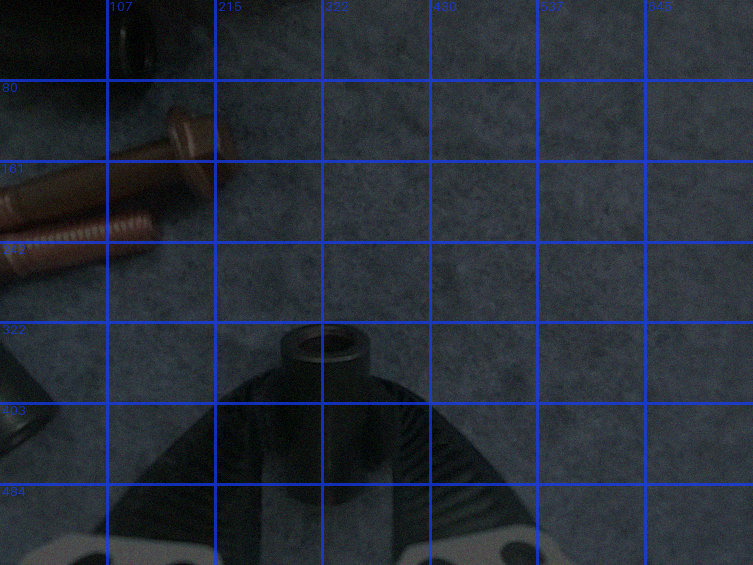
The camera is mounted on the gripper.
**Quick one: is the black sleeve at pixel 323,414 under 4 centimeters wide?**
Yes.

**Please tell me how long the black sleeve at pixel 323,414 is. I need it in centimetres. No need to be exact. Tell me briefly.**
About 4 centimeters.

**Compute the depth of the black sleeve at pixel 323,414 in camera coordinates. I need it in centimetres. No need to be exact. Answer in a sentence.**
It's roughly 11 centimeters from the lens.

